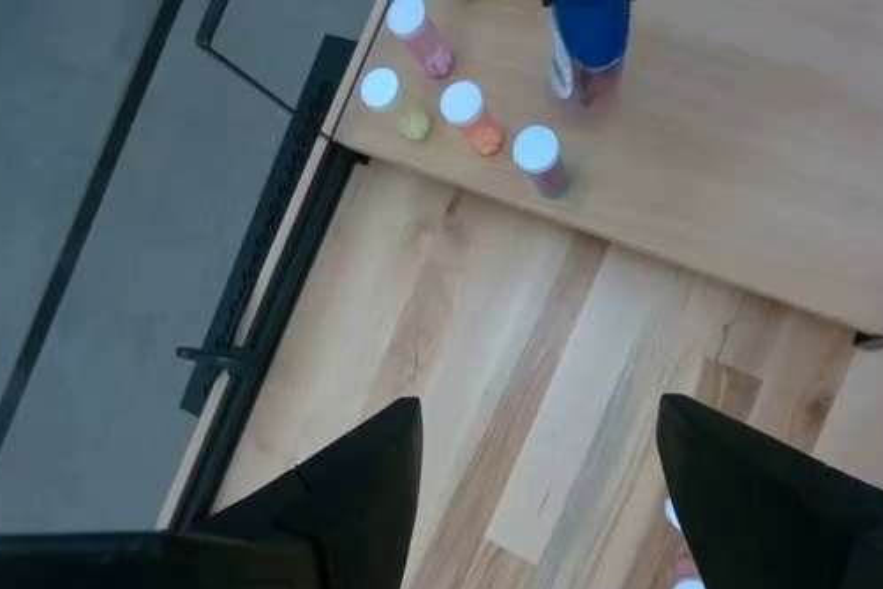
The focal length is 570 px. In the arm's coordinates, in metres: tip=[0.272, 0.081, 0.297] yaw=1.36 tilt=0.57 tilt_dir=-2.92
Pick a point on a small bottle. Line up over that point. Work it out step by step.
Small bottle: at (467, 113)
Going straight down, the gripper lands at: (617, 416)
Gap right in the picture ≈ -0.076 m
Gap up in the picture ≈ 0.181 m
Picture right, in the arm's axes = (cos(yaw), sin(yaw)) = (cos(1.36), sin(1.36)) = (0.209, 0.978)
Picture up, in the arm's axes = (-sin(yaw), cos(yaw)) = (-0.978, 0.209)
Move = gap right · picture right + gap up · picture up = -0.076 · (0.209, 0.978) + 0.181 · (-0.978, 0.209) = (-0.193, -0.036) m
Target = tip + move = (0.272, 0.081) + (-0.193, -0.036) = (0.079, 0.045) m
Distance to move = √((-0.193)² + (-0.036)²) = 0.196 m
Lined up already (within 0.02 m)? 0.196 ≥ 0.02, so no
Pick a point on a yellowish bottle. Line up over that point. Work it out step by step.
Yellowish bottle: at (381, 89)
Going straight down, the gripper lands at: (617, 416)
Gap right in the picture ≈ -0.132 m
Gap up in the picture ≈ 0.206 m
Picture right, in the arm's axes = (cos(yaw), sin(yaw)) = (cos(1.36), sin(1.36)) = (0.209, 0.978)
Picture up, in the arm's axes = (-sin(yaw), cos(yaw)) = (-0.978, 0.209)
Move = gap right · picture right + gap up · picture up = -0.132 · (0.209, 0.978) + 0.206 · (-0.978, 0.209) = (-0.229, -0.086) m
Target = tip + move = (0.272, 0.081) + (-0.229, -0.086) = (0.043, -0.005) m
Distance to move = √((-0.229)² + (-0.086)²) = 0.245 m
Lined up already (within 0.02 m)? 0.245 ≥ 0.02, so no
